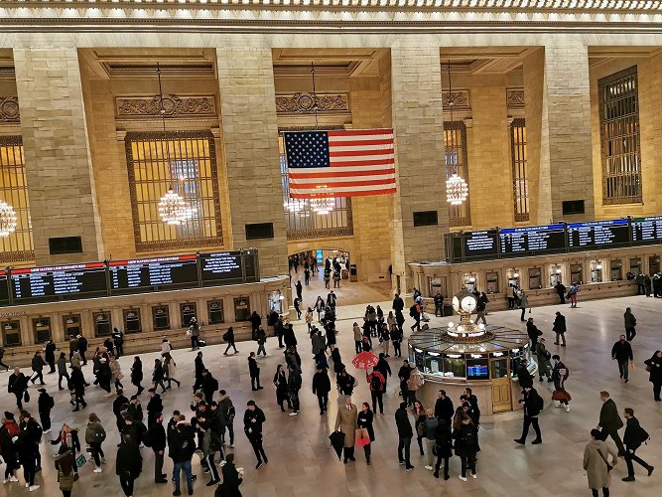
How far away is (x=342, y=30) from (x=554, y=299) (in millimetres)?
12893

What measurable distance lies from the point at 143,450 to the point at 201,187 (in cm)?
1776

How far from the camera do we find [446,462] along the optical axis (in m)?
7.89

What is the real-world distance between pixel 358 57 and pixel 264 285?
10824 millimetres

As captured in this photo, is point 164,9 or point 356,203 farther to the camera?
point 356,203

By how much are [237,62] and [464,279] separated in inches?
450

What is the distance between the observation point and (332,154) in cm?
1963

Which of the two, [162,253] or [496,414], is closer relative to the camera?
[496,414]

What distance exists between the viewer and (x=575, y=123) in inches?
878

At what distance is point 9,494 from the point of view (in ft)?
27.6

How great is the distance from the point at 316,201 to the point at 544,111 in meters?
10.8

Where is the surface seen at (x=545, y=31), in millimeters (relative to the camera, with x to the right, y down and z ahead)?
(8576, -8678, 21727)

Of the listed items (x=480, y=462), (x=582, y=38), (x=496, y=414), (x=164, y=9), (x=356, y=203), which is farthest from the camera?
(x=356, y=203)

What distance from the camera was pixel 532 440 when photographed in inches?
349

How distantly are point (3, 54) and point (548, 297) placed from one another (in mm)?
21260

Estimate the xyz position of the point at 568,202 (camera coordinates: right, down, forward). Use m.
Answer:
(9.76, -1.90, 22.34)

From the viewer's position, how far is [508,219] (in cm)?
2859

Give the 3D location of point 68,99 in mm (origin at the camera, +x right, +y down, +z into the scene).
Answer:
(-8928, -5057, 18427)

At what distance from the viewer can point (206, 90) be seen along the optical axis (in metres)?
25.1

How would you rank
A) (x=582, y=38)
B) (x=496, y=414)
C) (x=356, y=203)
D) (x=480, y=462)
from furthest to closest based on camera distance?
(x=356, y=203) → (x=582, y=38) → (x=496, y=414) → (x=480, y=462)

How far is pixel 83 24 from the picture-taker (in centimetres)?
1827

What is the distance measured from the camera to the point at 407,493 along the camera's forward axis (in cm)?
758

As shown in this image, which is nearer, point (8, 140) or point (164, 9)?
point (164, 9)
